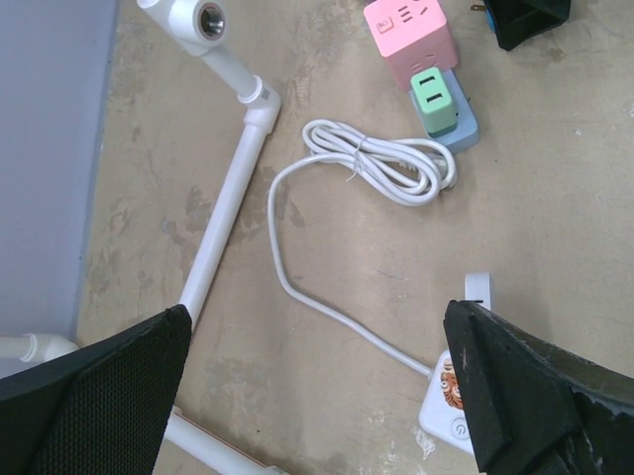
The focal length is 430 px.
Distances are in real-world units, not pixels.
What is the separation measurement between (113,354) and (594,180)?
1.211ft

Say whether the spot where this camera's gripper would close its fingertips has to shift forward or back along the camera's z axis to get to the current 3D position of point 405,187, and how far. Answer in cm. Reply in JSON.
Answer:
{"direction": "forward", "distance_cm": 22.6}

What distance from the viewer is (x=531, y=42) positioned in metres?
0.38

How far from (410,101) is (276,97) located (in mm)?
152

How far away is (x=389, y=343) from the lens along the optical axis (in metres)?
0.38

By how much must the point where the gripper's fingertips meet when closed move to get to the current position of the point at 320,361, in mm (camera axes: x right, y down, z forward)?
(1, 93, 259)

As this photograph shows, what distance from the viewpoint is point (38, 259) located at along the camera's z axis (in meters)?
0.58

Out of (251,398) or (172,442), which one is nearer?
(251,398)

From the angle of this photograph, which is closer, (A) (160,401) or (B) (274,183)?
(A) (160,401)

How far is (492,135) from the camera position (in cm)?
38.1

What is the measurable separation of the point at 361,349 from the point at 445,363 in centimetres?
13.2

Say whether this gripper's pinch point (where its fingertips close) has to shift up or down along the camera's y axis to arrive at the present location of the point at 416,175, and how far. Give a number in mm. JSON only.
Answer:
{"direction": "up", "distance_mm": 84}

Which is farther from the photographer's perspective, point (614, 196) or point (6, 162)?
point (6, 162)

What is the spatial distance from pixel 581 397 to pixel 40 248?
662 millimetres

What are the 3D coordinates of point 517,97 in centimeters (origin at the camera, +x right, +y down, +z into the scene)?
(18.5, -12.9, 37.8)

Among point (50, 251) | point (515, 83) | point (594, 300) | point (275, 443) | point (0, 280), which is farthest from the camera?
point (50, 251)

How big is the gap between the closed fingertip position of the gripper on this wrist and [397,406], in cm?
25.8

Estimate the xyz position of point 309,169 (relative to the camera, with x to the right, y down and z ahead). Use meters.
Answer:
(-0.007, -0.073, 0.464)

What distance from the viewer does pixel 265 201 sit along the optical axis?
0.48 metres

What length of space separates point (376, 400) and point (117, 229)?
411mm

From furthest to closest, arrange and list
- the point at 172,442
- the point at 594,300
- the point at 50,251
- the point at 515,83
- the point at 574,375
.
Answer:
the point at 50,251 → the point at 172,442 → the point at 515,83 → the point at 594,300 → the point at 574,375

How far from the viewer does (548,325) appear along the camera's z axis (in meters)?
0.33

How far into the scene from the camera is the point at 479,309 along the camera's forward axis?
13.0 centimetres

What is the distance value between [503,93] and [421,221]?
14.2 centimetres

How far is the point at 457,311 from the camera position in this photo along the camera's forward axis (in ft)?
0.44

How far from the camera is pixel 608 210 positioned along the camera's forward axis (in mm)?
324

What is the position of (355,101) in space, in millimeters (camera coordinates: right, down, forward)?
(42, -147, 458)
